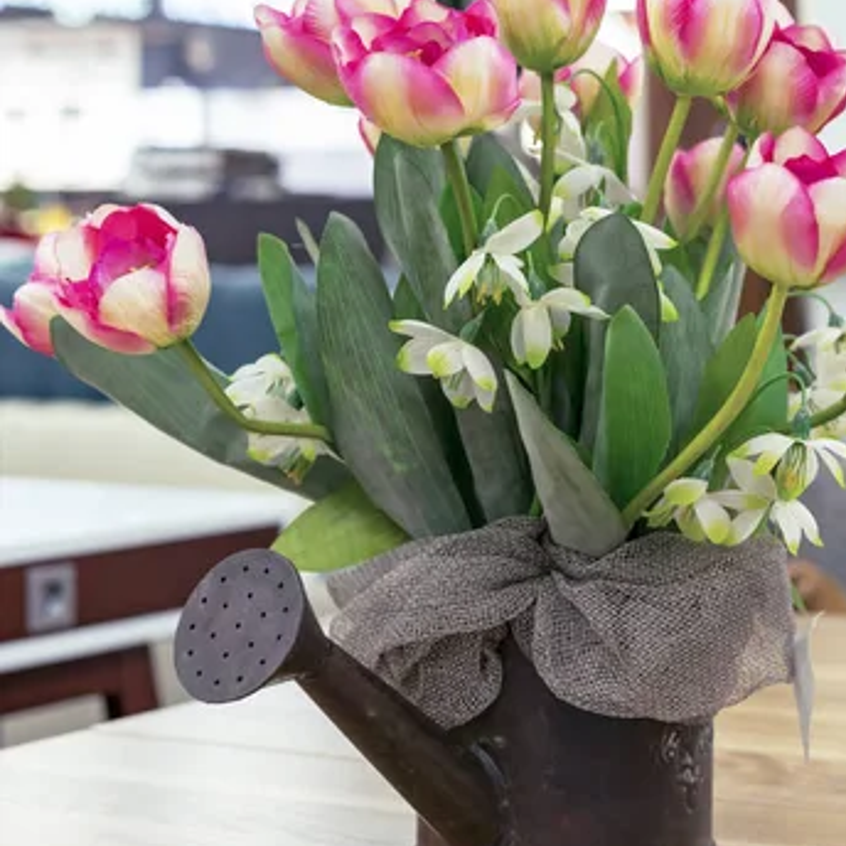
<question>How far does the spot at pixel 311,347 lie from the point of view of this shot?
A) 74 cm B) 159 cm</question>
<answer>B</answer>
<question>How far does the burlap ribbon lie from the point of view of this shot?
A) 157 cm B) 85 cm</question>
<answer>A</answer>
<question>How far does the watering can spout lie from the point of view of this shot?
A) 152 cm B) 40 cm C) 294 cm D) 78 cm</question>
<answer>A</answer>
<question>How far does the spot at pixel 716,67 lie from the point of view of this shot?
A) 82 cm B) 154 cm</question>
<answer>B</answer>
